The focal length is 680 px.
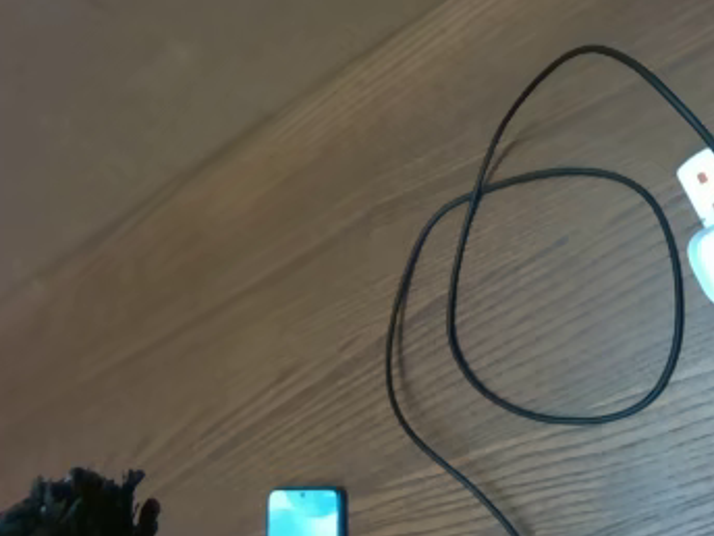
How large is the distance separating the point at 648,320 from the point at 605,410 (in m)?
0.07

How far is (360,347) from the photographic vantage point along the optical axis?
562 mm

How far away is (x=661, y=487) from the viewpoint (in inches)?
15.61

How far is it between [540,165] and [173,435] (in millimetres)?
425

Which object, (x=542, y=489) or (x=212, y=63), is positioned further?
(x=212, y=63)

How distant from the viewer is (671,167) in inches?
17.25

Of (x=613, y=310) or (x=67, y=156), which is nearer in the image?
(x=613, y=310)

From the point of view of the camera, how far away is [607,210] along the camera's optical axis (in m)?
0.46

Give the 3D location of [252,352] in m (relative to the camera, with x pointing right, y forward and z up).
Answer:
(-0.092, 0.635, -0.076)

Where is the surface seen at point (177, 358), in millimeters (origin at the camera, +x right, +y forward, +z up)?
(-171, 693, -88)

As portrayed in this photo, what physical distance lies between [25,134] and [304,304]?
30.8cm

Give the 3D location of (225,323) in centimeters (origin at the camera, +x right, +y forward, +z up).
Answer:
(-12.1, 66.5, -5.2)

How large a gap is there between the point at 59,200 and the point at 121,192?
2.44 inches

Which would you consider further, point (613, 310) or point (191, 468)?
point (191, 468)

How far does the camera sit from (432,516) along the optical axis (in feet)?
1.60

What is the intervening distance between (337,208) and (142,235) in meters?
0.27

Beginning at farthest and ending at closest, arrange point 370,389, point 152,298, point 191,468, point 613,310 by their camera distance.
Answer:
point 152,298 → point 191,468 → point 370,389 → point 613,310

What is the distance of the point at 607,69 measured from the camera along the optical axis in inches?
19.14

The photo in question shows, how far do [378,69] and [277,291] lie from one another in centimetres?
22.5

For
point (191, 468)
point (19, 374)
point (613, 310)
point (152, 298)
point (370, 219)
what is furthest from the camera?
point (19, 374)

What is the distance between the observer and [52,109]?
2.131ft

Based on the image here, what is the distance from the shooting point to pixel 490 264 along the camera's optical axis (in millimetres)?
507

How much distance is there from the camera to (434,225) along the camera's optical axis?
54.6cm
